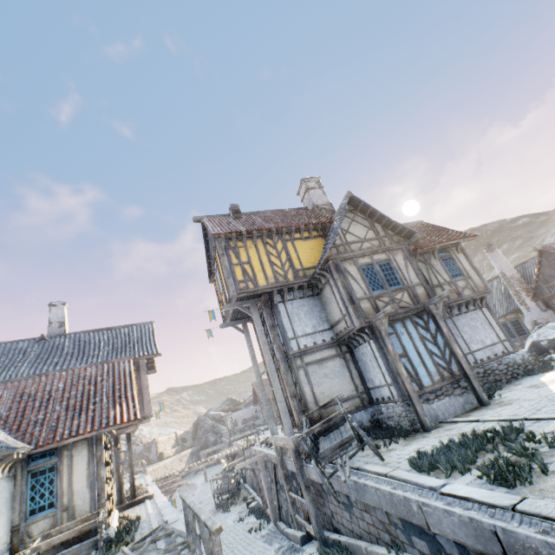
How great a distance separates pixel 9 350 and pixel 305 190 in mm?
19552

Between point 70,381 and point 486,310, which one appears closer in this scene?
point 70,381

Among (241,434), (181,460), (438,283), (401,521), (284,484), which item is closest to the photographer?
(401,521)

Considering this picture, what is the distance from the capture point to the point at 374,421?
446 inches

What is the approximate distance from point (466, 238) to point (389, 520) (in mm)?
14049

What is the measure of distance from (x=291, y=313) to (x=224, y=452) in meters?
14.9

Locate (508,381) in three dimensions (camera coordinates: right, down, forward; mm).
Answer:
(10384, 4695, 12469)

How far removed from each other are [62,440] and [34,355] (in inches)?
356

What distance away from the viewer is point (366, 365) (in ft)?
39.2

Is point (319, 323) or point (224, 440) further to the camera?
point (224, 440)

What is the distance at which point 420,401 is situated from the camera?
9531 mm

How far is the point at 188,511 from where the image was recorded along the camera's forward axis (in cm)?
568

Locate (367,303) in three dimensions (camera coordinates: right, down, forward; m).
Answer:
(3.67, 1.05, 11.34)

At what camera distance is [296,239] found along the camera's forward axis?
1432 cm

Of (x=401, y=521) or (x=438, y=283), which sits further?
(x=438, y=283)

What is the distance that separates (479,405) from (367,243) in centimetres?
759

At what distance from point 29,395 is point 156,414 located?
9565 millimetres

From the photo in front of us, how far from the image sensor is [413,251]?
14.1 m

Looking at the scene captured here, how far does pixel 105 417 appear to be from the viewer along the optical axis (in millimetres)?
10188

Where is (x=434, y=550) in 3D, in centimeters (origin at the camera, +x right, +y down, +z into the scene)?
(289, 500, 509)

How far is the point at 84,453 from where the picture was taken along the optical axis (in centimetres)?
956

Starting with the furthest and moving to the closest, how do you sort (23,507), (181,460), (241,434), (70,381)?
(181,460) → (241,434) → (70,381) → (23,507)

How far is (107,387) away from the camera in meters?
11.6
